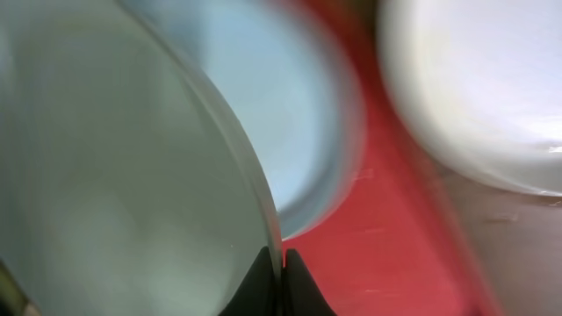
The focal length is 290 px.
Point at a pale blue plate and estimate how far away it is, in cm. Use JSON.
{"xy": [290, 114], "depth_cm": 19.7}
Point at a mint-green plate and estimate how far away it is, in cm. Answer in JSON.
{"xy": [114, 167], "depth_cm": 11.1}
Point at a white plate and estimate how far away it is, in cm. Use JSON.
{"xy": [475, 80], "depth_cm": 15.7}
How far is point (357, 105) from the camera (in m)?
0.18
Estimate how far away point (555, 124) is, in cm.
15.3
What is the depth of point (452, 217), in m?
0.19
